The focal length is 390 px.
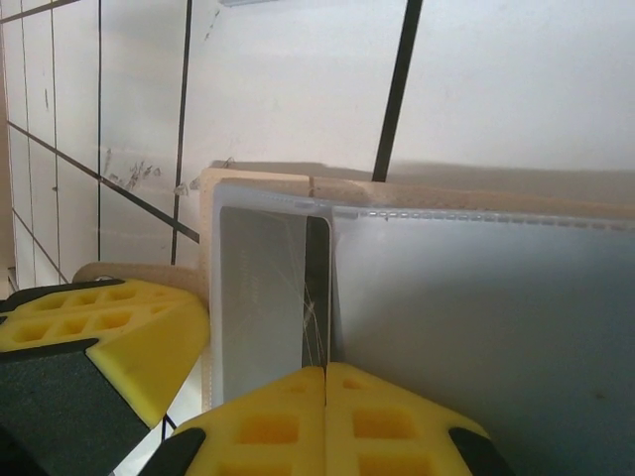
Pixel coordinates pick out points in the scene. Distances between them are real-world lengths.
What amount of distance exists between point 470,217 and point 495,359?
0.085 feet

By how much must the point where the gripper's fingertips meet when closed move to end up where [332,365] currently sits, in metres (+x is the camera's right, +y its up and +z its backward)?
(0.001, 0.007, 0.004)

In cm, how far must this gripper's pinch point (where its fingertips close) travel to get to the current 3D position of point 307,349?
1.3

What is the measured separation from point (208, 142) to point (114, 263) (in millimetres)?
122

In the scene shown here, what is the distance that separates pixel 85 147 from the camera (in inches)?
9.71

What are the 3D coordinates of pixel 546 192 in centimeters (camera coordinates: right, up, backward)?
(4.0, 0.9, -6.8)

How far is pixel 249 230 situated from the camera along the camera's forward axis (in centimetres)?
11.7

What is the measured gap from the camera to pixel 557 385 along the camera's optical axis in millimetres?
64

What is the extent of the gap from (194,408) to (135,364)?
0.063 meters

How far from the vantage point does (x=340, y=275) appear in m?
0.093

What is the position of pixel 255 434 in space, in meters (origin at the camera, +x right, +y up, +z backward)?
(-0.011, -0.035, -0.071)

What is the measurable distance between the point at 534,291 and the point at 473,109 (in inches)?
1.42

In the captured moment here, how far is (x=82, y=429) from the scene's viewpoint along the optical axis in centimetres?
11.8

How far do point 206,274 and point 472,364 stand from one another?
4.18 inches

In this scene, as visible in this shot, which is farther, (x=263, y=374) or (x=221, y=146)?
(x=221, y=146)

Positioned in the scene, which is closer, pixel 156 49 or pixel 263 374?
pixel 263 374

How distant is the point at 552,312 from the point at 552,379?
0.037ft

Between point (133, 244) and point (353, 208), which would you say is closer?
point (353, 208)

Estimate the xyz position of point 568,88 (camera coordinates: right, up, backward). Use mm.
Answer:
(42, 25, -64)

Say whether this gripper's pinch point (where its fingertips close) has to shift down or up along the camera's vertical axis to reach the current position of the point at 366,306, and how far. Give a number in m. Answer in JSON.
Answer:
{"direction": "up", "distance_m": 0.020}

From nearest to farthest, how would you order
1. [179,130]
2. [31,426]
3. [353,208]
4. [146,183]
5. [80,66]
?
[353,208] < [31,426] < [179,130] < [146,183] < [80,66]

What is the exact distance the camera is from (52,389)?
0.111 m

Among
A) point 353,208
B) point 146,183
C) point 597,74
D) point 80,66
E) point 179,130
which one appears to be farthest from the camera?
point 80,66

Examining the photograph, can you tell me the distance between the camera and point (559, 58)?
2.55 inches

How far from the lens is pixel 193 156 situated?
0.152 m

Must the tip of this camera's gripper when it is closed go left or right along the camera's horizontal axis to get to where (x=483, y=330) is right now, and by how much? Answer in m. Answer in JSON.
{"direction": "right", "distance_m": 0.028}

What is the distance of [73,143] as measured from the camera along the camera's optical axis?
10.42 inches
